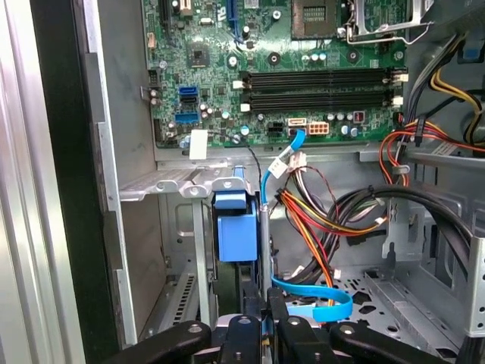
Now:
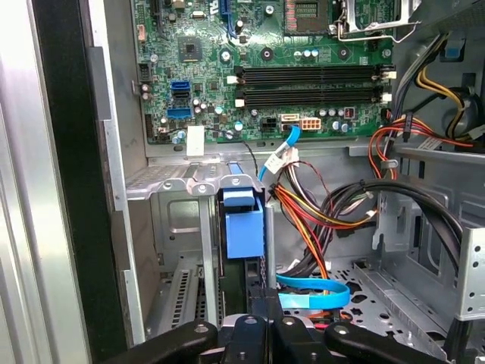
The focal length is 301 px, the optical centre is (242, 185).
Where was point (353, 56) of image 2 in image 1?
[363, 59]
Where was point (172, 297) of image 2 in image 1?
[175, 300]
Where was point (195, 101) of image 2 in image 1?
[202, 106]
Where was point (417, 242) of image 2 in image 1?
[433, 252]
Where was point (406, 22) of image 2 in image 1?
[418, 23]
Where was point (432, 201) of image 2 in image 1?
[443, 208]
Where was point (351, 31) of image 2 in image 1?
[360, 34]
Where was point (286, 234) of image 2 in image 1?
[295, 241]
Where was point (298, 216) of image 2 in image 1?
[303, 222]
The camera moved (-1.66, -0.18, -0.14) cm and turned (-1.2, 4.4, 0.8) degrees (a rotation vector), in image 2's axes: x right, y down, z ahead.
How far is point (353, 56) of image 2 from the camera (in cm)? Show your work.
Same point in image 1: (363, 59)
Lens distortion: small
Corrected for the turn = (363, 59) rotated by (1.2, -4.4, -0.8) degrees = (336, 54)
Shift in x = 336 − 353 = -17 px
Pixels from centre = 336 − 242 = 94 px
Depth = (focal length × move right − pixels from centre × move ahead) ÷ shift = (301 × (-1.66) − 94 × (-0.14)) ÷ (-17) = (-499.66 − (-13.16)) ÷ (-17) = -486.5 ÷ (-17) = 28.6 cm
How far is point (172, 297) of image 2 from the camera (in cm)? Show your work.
Same point in image 1: (175, 300)
Lens distortion: small
Corrected for the turn = (175, 300) rotated by (1.2, -4.4, -0.8) degrees = (153, 296)
Shift in x = 153 − 172 = -19 px
Pixels from centre = 153 − 242 = -89 px
Depth = (focal length × move right − pixels from centre × move ahead) ÷ shift = (301 × (-1.66) − (-89) × (-0.14)) ÷ (-19) = (-499.66 − 12.46) ÷ (-19) = -512.12 ÷ (-19) = 27.0 cm
